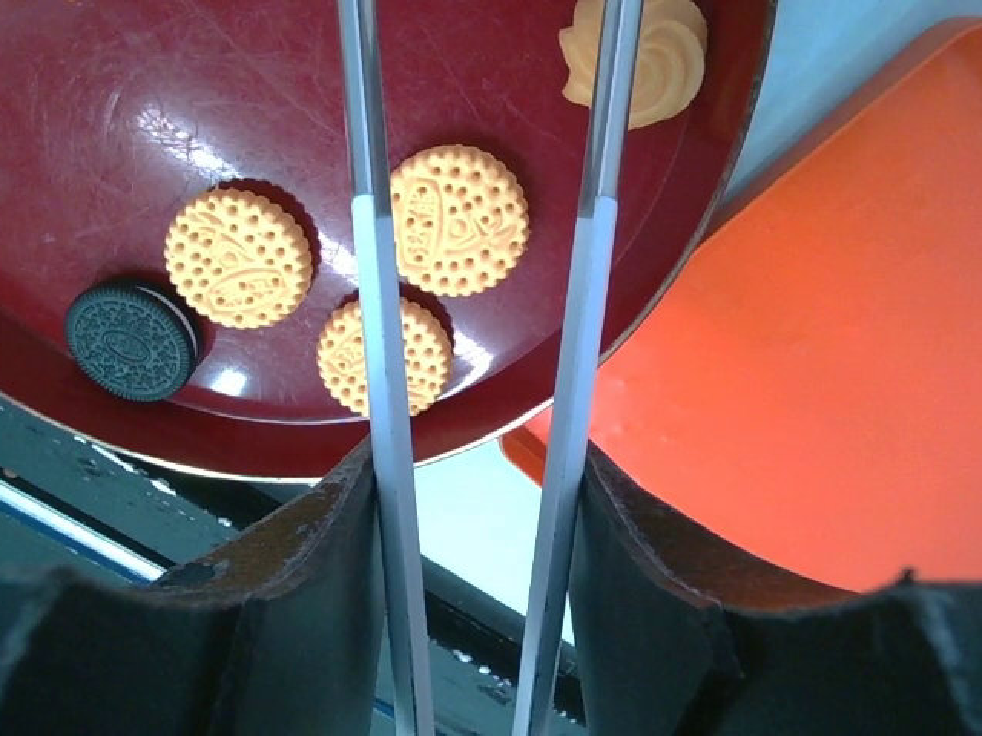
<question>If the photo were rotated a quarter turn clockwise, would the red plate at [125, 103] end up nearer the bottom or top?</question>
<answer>top</answer>
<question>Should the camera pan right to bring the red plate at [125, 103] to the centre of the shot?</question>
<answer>no</answer>
